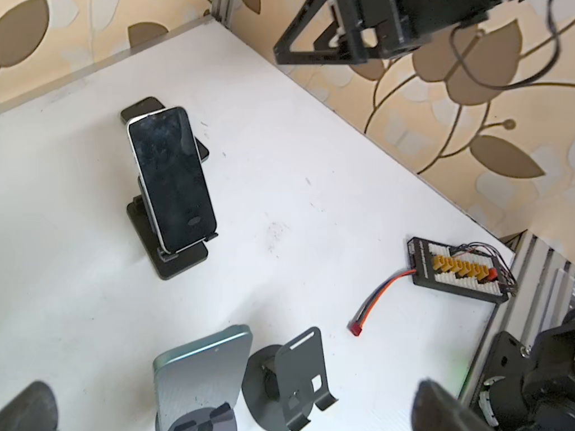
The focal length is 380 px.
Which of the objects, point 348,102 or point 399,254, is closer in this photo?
point 399,254

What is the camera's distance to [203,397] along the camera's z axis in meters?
0.311

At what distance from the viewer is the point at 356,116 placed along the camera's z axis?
778 mm

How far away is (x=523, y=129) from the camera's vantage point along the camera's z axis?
626 millimetres

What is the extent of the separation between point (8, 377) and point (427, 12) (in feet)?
1.582

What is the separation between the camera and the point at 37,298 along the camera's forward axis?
15.64 inches

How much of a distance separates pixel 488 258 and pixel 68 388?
1.934 ft

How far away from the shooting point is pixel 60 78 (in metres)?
0.577

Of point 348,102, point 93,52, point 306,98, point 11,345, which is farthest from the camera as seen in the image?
point 348,102

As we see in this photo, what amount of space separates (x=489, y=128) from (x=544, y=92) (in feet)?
0.286

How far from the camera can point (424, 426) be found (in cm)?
9.9

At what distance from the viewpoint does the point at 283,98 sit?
69.5 centimetres

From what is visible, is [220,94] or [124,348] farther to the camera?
[220,94]

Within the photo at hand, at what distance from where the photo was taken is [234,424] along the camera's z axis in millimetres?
406

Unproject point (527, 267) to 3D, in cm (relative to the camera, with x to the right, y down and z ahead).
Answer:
(37.5, 7.4, 66.2)

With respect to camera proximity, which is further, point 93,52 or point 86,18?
point 93,52

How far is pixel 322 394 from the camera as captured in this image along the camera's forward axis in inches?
15.86

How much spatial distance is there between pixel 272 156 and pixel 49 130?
0.343 m

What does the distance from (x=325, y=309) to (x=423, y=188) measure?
11.75 inches

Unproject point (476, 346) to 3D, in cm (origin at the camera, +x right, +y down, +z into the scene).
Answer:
(24.7, 16.1, 55.6)

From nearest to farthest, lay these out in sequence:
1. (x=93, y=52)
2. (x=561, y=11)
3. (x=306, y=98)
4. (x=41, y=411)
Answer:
(x=41, y=411)
(x=561, y=11)
(x=93, y=52)
(x=306, y=98)

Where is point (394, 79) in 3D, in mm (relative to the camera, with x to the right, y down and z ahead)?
(190, -232, 695)

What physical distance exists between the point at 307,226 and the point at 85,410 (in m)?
0.347
